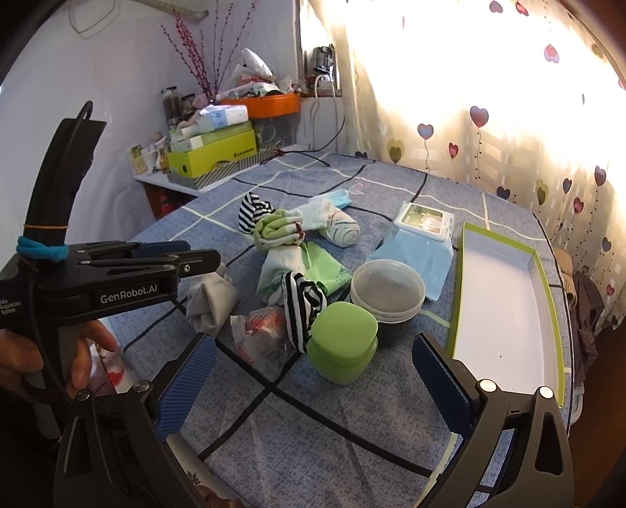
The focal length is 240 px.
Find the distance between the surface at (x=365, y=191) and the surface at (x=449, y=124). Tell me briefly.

Close to 368 millimeters.

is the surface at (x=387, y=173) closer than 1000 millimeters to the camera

Yes.

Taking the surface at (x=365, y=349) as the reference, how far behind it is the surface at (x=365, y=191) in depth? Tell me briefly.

The surface at (x=365, y=191) is farther by 324 millimeters.

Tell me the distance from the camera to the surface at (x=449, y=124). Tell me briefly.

Approximately 513 millimeters.

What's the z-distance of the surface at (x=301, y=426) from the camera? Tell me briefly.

The surface at (x=301, y=426) sits about 169 millimeters away.

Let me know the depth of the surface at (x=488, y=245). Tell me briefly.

The depth is 337 millimeters.

